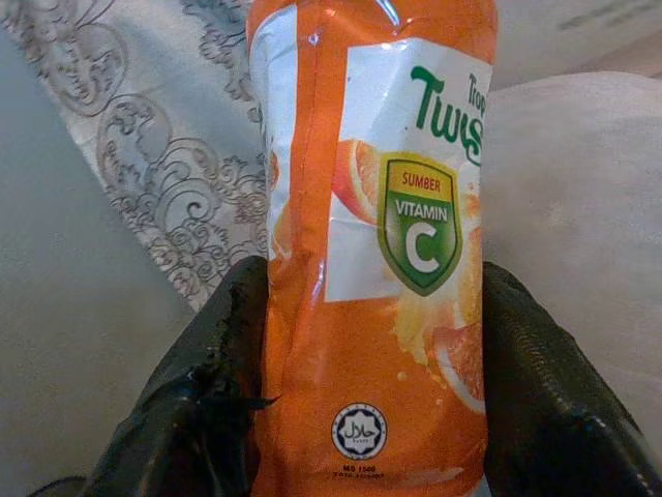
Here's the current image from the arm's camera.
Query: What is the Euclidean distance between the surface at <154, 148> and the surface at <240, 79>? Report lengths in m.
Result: around 0.121 m
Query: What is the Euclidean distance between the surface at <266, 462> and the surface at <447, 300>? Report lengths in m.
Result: around 0.040 m
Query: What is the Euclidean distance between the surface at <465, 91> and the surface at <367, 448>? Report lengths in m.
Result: around 0.064 m
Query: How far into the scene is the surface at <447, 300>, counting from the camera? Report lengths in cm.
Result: around 7.1 cm
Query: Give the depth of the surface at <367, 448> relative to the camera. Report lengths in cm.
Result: around 6.6 cm
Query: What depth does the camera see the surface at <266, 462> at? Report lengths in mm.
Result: around 70 mm
